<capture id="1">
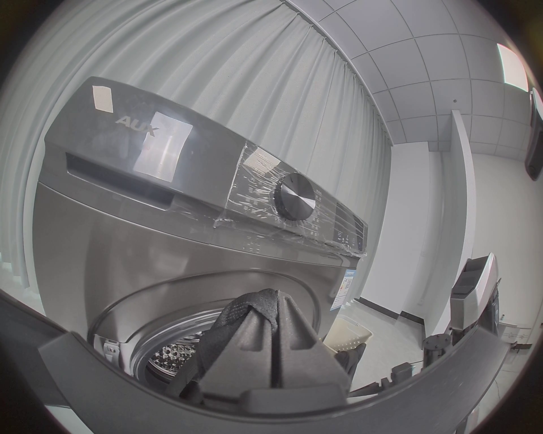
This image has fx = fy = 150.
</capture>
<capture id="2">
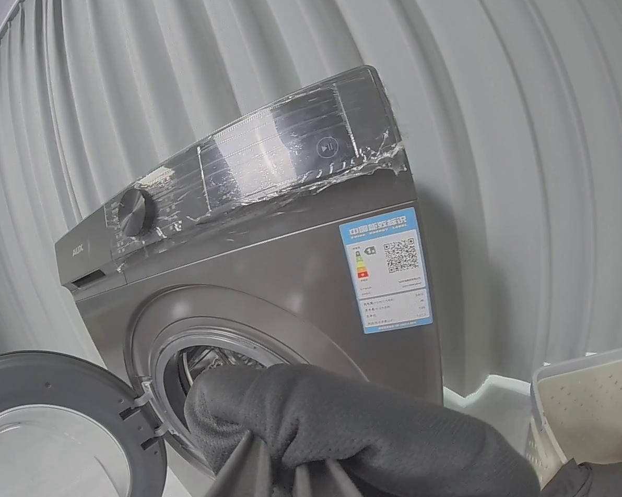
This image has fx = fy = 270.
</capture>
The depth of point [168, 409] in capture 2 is 39.7 cm.
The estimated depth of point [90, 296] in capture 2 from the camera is 37.9 cm.
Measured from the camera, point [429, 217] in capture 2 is 75.7 cm away.
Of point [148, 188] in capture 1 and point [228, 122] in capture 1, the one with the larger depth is point [228, 122] in capture 1.
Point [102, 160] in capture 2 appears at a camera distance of 90.3 cm.
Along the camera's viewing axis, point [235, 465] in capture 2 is 5.8 cm out.
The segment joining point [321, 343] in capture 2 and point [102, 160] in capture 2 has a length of 115.9 cm.
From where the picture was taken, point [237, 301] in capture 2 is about 30.2 cm away.
